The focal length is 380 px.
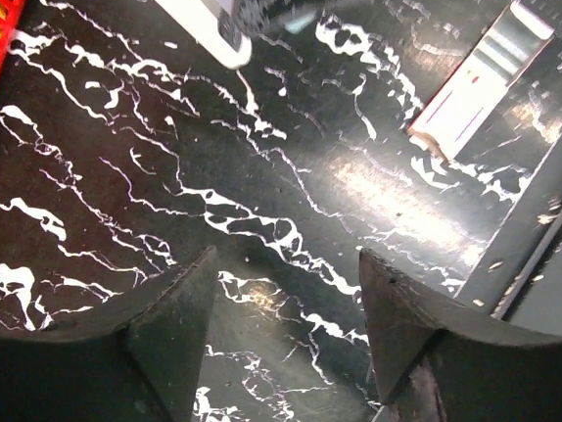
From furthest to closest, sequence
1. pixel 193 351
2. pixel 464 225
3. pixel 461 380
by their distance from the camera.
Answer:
pixel 464 225 → pixel 193 351 → pixel 461 380

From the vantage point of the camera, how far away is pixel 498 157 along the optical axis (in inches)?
11.26

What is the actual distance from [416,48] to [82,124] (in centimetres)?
26.7

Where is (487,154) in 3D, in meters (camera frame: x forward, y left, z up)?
(0.286, -0.158, 0.044)

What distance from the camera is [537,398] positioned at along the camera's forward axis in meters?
0.050

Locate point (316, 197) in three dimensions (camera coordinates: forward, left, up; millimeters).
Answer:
(292, -27, 10)

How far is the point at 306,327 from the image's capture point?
0.952 ft

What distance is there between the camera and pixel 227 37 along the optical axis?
0.159 meters

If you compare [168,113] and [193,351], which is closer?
[193,351]

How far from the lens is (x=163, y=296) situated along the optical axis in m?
0.095

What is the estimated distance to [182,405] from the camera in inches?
4.34

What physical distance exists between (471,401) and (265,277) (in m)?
0.235

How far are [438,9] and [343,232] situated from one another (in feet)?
0.620

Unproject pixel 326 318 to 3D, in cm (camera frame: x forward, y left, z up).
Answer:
(29.0, -3.5, -8.2)

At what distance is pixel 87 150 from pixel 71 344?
281 millimetres

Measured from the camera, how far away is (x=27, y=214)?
0.302m

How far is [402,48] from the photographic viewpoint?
29.1cm

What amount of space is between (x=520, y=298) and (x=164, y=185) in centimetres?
28.7

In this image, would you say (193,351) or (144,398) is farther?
(193,351)

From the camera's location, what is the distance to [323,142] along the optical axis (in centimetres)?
29.2

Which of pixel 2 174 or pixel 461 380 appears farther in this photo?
pixel 2 174

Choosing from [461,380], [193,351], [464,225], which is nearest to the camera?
[461,380]

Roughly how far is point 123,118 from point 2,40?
3.99 inches
